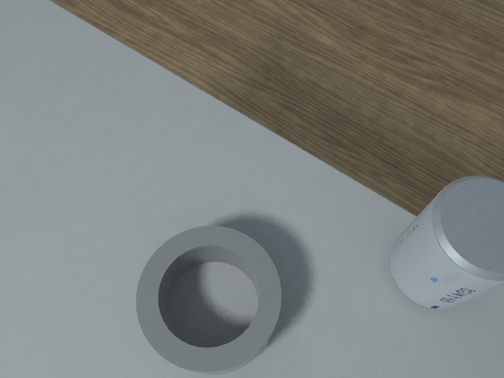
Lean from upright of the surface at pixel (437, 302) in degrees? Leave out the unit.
0
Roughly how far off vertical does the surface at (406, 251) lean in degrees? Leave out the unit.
0
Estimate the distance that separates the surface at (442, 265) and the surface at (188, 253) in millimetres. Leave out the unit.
186
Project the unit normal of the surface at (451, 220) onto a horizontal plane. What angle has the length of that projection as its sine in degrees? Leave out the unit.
0
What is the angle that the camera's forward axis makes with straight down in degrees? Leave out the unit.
25
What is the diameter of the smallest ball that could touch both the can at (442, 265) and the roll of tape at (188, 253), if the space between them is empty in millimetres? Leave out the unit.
101
